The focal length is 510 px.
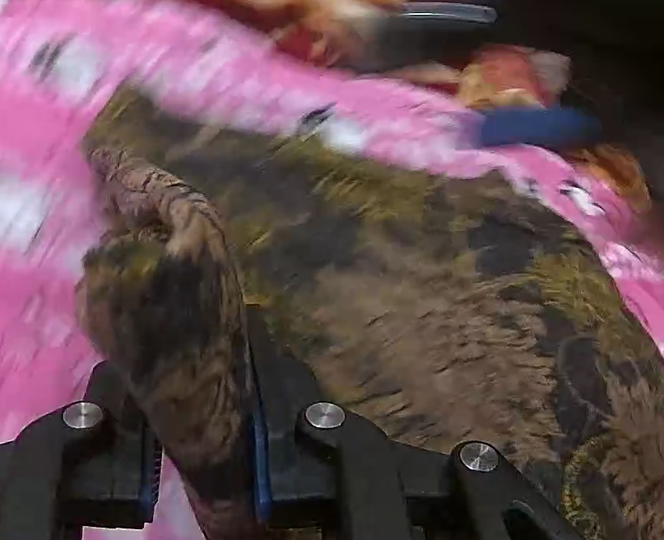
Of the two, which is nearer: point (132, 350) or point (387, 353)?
point (132, 350)

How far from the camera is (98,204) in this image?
8.82 inches

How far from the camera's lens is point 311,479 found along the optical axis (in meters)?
0.076

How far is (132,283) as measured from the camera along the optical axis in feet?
0.241

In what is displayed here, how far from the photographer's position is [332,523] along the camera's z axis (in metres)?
0.070

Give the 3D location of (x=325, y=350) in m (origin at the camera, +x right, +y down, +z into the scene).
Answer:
(-0.002, 0.031, 0.199)

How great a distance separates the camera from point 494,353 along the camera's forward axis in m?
0.246

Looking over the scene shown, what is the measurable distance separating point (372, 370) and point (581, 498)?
12.6cm

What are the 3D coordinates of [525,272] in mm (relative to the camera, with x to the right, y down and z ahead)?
(126, 5, 312)

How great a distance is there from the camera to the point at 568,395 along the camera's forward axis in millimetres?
247

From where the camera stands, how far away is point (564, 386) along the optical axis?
0.251 m

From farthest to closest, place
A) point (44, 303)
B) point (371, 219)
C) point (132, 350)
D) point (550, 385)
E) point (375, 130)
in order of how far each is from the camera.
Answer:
point (375, 130), point (371, 219), point (550, 385), point (44, 303), point (132, 350)

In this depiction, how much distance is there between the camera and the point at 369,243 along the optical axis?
267mm

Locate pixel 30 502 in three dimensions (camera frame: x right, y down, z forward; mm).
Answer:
(-38, 34, 55)

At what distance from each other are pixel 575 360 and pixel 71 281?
0.871ft

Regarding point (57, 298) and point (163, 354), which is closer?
point (163, 354)

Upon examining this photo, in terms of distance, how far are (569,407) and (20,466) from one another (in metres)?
0.253

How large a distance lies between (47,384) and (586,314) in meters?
0.305

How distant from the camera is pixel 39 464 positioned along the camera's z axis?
6.2 centimetres

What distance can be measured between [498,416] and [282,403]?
159mm

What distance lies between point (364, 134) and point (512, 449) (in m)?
0.229

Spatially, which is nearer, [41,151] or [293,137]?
[41,151]

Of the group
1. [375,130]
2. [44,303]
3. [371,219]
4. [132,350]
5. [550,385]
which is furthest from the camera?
[375,130]
